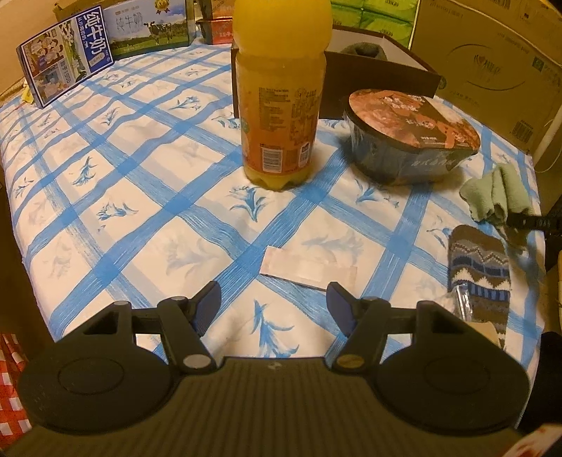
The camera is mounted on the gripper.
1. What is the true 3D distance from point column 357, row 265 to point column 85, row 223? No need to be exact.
My estimate is 32 centimetres.
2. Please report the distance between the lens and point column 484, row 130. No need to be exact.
It's 45 centimetres away.
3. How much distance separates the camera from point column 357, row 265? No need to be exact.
It's 25 centimetres away.
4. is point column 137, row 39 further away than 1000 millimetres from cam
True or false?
False.
